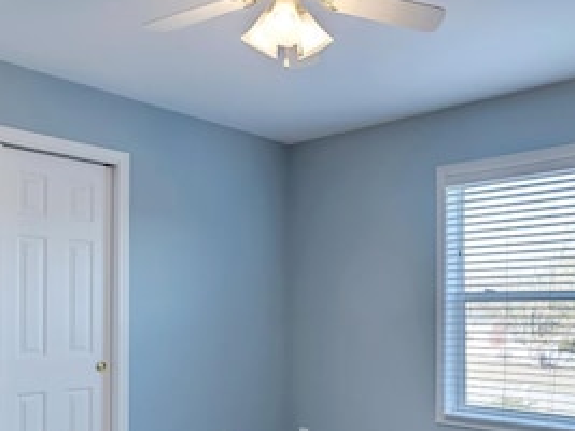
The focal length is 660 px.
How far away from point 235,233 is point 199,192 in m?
0.38

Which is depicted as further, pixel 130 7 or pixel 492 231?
pixel 492 231

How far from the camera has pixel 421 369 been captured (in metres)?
3.81

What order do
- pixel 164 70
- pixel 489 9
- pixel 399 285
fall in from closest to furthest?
1. pixel 489 9
2. pixel 164 70
3. pixel 399 285

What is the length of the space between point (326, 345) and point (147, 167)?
160 centimetres

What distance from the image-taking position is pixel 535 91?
3.48 meters

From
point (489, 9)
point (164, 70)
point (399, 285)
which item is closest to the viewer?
point (489, 9)

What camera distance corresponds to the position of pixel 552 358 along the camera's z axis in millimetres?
3278

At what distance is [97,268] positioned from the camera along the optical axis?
366 centimetres

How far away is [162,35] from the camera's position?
2.99 metres

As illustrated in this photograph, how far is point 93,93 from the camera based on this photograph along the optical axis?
12.1 feet

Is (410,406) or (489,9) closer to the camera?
(489,9)

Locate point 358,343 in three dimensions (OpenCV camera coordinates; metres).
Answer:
(0.46, 0.83, 4.15)

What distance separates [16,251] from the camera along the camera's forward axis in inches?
131

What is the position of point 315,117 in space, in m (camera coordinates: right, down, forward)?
(0.18, -0.57, 4.09)

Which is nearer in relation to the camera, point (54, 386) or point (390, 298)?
point (54, 386)

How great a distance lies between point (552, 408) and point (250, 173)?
7.86 ft

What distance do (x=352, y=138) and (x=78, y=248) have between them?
6.00 ft

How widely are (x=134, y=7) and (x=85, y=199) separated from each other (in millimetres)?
1256

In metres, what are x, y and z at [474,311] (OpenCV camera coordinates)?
(1.07, 0.55, 3.63)

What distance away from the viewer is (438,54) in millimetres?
3076

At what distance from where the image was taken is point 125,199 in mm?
3741

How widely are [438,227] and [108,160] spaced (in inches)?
73.4
